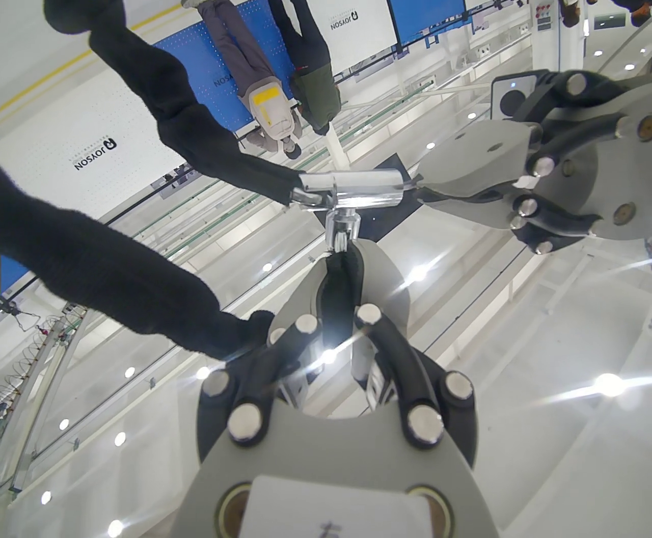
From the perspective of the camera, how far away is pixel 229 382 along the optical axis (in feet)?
0.224

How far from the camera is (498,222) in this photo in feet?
0.408

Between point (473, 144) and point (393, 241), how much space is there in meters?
4.629

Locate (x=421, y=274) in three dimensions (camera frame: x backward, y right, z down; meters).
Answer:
(-4.219, 1.412, 0.359)

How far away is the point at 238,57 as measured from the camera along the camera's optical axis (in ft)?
6.606

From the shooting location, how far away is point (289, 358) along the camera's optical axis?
76mm

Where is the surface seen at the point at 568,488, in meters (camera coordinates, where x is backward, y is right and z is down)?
(-2.272, 2.353, 2.481)

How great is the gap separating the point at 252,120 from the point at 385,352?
2903mm

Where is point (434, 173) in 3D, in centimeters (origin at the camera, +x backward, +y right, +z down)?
(-12.1, 4.7, -3.9)

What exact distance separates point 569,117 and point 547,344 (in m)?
4.273

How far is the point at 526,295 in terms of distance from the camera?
371.7cm

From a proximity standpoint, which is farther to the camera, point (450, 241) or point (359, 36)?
point (450, 241)

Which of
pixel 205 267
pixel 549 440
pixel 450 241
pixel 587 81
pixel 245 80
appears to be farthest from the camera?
pixel 205 267

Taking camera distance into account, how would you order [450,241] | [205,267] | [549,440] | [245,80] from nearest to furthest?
1. [245,80]
2. [549,440]
3. [450,241]
4. [205,267]

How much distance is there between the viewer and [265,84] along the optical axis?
199.0cm

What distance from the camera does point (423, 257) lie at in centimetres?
436.6

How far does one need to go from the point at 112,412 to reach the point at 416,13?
777.7 centimetres

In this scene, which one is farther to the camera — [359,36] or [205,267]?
[205,267]

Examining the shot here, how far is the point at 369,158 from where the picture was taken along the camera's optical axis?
5.014m

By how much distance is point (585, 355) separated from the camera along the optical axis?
292.7cm

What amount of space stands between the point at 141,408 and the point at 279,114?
17.296 feet

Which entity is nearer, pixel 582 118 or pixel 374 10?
pixel 582 118

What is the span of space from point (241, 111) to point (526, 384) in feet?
15.155
